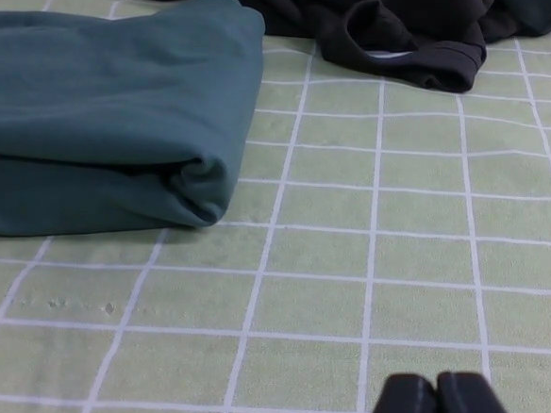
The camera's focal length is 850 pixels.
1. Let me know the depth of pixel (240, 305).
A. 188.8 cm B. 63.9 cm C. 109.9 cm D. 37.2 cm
D
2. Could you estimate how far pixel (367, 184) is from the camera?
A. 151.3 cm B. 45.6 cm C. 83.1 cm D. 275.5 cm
B
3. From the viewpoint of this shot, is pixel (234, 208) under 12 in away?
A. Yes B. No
B
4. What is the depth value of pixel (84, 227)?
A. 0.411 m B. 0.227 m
A
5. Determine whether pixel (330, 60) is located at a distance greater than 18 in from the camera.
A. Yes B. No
A
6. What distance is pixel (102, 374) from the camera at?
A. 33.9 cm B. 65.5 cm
A
